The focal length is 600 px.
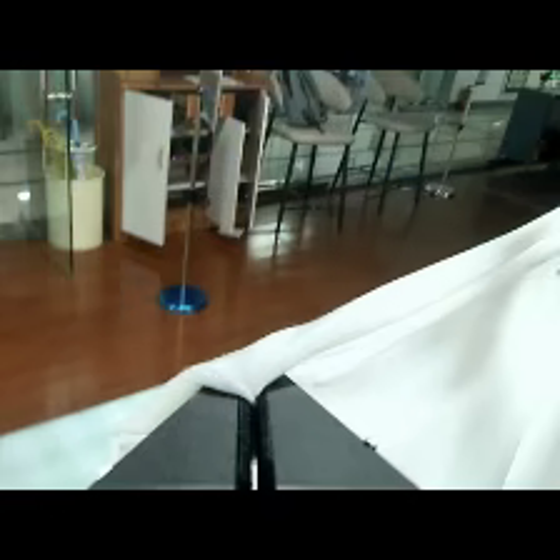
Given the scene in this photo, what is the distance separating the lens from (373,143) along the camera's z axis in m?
3.627

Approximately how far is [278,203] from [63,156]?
4.412 feet

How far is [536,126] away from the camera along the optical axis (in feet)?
13.517

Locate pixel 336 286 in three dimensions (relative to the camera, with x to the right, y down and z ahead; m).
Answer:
(0.331, -0.015, 2.631)

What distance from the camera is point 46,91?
7.703 feet

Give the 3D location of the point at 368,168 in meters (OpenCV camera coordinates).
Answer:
(0.667, -0.747, 3.705)

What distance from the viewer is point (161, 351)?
2.024 meters

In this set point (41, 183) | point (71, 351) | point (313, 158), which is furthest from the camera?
point (313, 158)

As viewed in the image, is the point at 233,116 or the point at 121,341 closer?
the point at 121,341

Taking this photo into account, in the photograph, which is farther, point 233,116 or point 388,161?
point 388,161

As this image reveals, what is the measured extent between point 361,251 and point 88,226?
1.310 metres

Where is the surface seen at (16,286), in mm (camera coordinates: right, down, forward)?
(-917, -13, 2258)

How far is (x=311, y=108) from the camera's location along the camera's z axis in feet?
9.891

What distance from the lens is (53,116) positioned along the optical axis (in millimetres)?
2402

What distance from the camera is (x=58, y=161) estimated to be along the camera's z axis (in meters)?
2.398

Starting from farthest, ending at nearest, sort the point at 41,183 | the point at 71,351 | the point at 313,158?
1. the point at 313,158
2. the point at 41,183
3. the point at 71,351

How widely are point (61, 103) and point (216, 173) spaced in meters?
0.770

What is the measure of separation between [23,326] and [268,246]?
4.080 feet

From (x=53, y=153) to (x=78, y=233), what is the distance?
35.0cm

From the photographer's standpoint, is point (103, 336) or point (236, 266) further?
point (236, 266)

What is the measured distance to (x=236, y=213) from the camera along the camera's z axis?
303.2 centimetres

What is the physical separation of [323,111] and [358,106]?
0.376 metres

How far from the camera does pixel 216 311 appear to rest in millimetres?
2302
